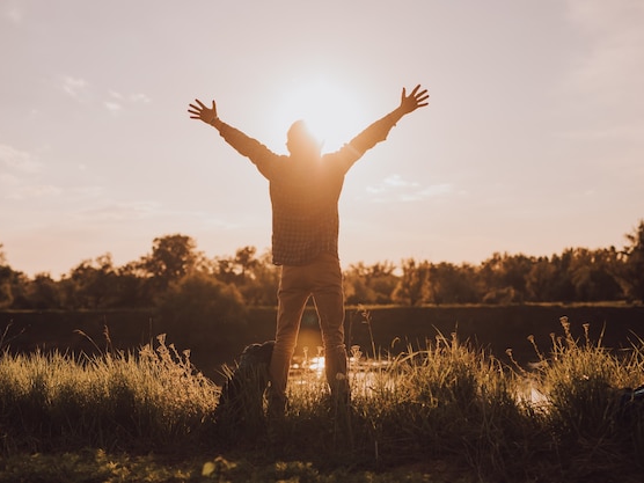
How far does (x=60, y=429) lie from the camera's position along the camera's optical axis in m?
4.68

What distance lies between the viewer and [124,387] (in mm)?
4851

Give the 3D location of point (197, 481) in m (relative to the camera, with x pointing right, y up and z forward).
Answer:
(-0.70, -1.35, 3.33)

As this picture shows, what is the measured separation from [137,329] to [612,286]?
4594 cm

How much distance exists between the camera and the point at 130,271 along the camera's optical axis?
69.4 meters

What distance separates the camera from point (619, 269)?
48.3m

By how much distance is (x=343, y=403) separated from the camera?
4.29m

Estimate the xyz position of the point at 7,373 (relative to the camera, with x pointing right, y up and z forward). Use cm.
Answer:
(-284, -119, 530)

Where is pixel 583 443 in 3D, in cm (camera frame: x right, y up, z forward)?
(155, -120, 355)

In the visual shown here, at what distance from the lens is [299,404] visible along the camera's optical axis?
4560 millimetres

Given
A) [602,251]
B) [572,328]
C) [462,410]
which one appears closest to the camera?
[462,410]

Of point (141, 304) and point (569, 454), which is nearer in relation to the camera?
point (569, 454)

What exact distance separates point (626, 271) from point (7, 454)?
5103cm

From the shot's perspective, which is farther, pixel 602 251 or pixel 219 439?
pixel 602 251

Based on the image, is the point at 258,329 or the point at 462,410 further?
the point at 258,329

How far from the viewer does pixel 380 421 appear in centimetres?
421

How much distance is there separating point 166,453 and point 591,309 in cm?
4316

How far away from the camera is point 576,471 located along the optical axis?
10.8 feet

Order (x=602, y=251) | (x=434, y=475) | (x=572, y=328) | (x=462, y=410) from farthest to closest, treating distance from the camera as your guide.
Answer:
(x=602, y=251) > (x=572, y=328) > (x=462, y=410) > (x=434, y=475)

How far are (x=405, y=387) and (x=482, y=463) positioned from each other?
1.05 metres

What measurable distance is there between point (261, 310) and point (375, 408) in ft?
145

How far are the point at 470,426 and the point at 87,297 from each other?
66351 millimetres

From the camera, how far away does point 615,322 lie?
40389mm
